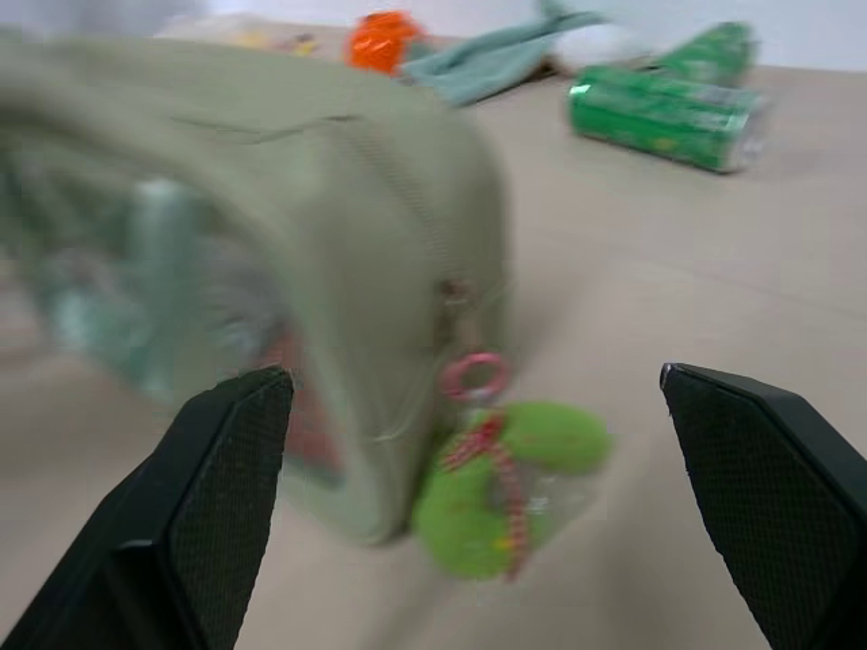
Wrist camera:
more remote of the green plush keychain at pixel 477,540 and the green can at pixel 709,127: The green can
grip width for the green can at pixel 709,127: 5.6 centimetres
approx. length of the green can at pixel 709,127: 14.8 centimetres
